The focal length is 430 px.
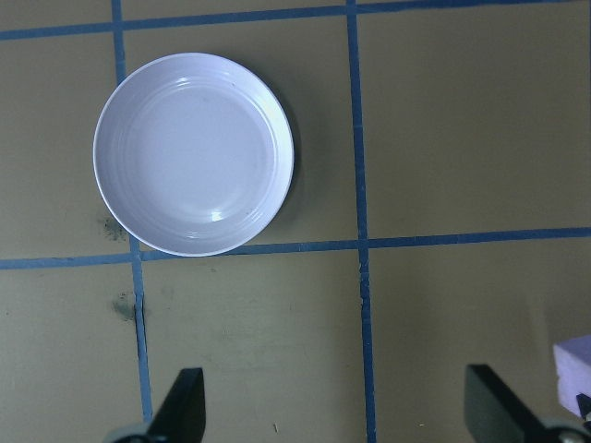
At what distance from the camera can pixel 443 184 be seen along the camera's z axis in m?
0.438

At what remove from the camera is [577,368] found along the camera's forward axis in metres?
0.420

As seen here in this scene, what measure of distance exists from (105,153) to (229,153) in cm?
12.2

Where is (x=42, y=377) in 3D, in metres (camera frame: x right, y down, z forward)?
(-0.281, 0.174, 0.463)

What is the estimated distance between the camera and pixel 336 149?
0.439 m

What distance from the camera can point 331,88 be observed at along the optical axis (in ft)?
1.429

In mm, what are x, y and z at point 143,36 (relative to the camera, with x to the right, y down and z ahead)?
(-162, -188, 439)

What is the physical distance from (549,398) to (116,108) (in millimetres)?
536

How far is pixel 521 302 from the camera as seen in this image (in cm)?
44.2

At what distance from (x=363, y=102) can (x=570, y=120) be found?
0.688 ft

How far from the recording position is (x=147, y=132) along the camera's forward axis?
43.8 centimetres

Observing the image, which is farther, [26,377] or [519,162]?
[26,377]

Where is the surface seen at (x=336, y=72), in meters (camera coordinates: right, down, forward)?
(0.036, -0.149, 0.435)

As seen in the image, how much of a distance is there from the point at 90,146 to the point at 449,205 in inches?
14.87

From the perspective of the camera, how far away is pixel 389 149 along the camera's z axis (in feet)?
1.435

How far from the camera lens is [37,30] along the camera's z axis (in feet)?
1.450

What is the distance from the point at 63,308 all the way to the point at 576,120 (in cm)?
57.0

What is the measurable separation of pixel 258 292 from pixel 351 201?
136mm

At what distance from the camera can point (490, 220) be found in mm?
438
